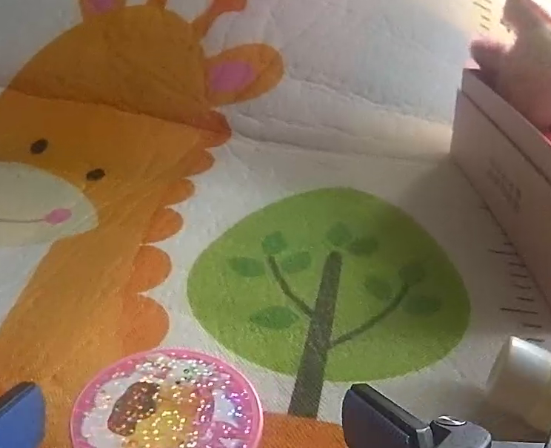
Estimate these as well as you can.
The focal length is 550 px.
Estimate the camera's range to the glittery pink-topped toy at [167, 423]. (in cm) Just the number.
13.3

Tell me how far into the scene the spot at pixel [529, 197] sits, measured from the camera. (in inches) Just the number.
10.9

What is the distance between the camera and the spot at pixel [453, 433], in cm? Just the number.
9.8

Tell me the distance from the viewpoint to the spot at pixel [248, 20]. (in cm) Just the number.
40.5

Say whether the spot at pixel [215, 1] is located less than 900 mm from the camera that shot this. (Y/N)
Y

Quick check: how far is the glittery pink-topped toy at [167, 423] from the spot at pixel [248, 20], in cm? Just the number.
34.1

